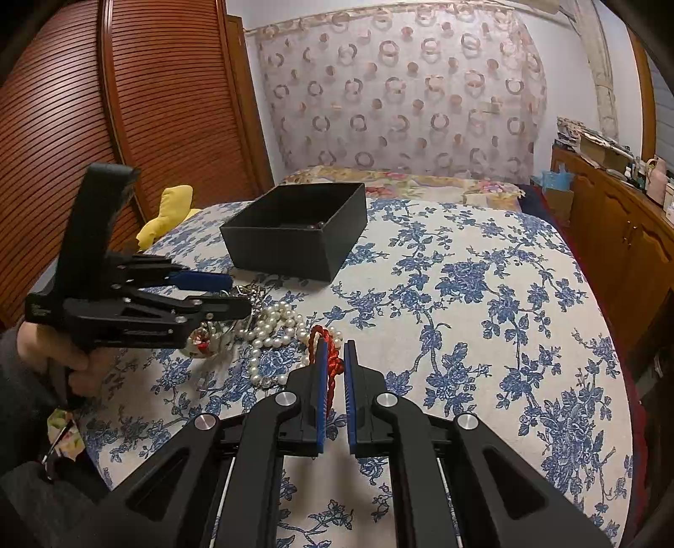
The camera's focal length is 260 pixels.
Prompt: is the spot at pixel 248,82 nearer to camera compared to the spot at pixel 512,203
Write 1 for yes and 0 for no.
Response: 0

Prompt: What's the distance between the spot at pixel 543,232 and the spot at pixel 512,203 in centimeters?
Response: 88.3

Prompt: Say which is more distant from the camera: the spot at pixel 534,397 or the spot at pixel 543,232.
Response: spot at pixel 543,232

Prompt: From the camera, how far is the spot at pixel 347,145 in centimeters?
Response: 196.8

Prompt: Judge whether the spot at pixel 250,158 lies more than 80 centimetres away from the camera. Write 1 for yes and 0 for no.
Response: 1

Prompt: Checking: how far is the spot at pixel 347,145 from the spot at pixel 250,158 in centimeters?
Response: 100.5

